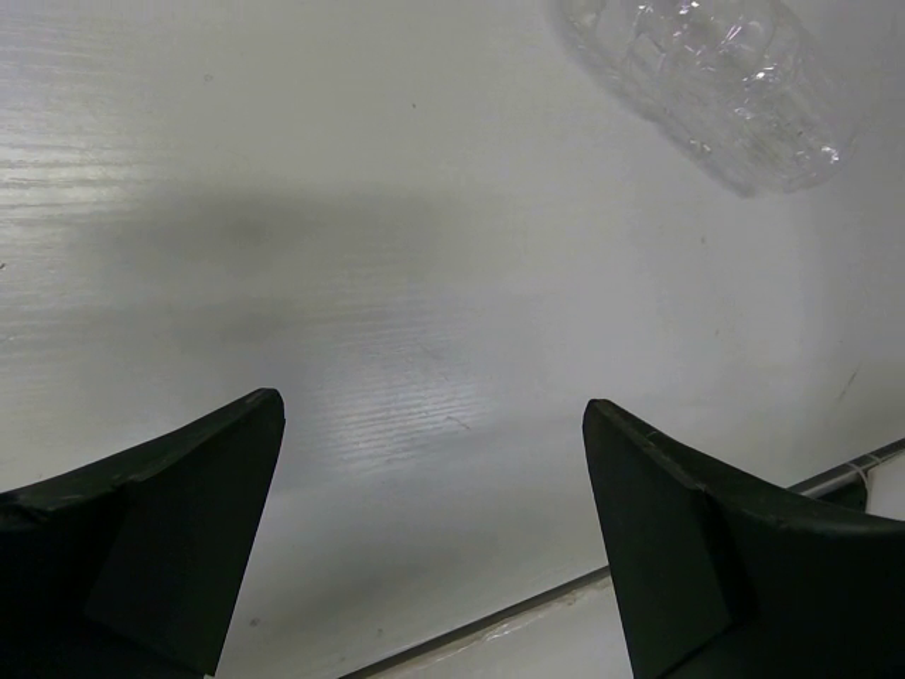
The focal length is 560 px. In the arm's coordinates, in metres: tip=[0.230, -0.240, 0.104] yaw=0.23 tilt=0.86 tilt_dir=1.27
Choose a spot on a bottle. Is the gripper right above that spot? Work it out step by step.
Bottle: pixel (730, 74)
Where the gripper would land: (322, 351)
Offset right in the picture ~ 0.241 m
Offset up in the picture ~ 0.143 m
Picture right, in the arm's axes = (cos(yaw), sin(yaw)) = (cos(0.23), sin(0.23)) = (0.974, 0.228)
Picture up, in the arm's axes = (-sin(yaw), cos(yaw)) = (-0.228, 0.974)
Move = offset right * picture right + offset up * picture up = 0.241 * (0.974, 0.228) + 0.143 * (-0.228, 0.974) = (0.202, 0.194) m
Goal = tip + move = (0.230, -0.240) + (0.202, 0.194) = (0.432, -0.046) m
Distance to move = sqrt(0.202**2 + 0.194**2) = 0.280 m
Lined up (within 0.02 m)? 0.280 >= 0.02, so no
